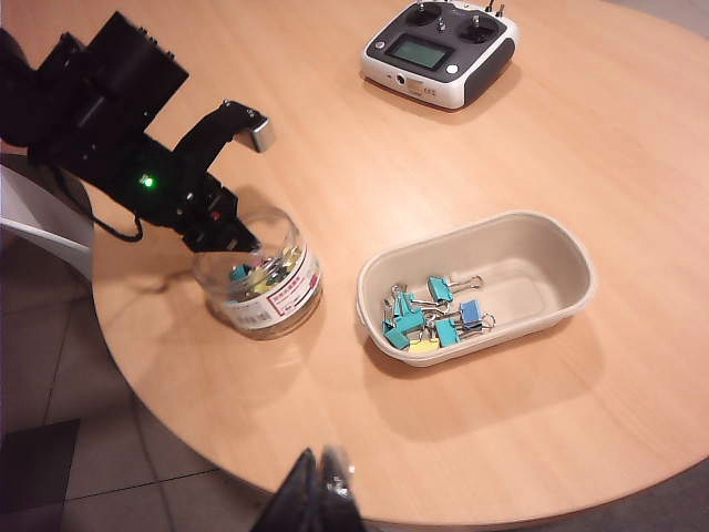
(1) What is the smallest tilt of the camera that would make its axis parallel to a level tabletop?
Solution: 51 deg
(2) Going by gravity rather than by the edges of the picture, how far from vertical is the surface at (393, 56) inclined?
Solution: 79 deg
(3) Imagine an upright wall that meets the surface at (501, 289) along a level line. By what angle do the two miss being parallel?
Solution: 89 deg
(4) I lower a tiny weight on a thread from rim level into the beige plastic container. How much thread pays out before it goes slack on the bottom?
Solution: 2.0 in
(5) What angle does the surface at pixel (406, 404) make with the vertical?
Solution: 90 deg
